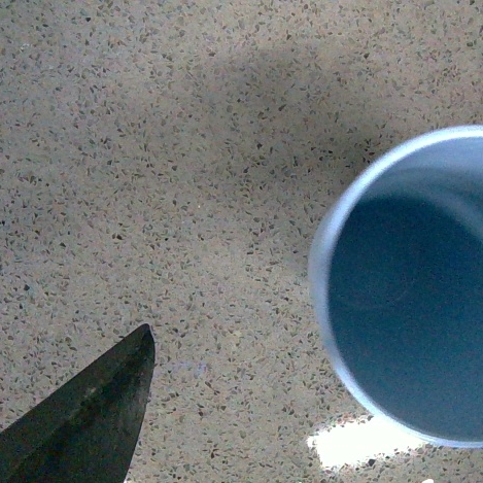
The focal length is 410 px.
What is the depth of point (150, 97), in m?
0.193
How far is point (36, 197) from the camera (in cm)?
18.8
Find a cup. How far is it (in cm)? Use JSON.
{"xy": [476, 229], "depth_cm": 15.1}
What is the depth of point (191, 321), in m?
0.195
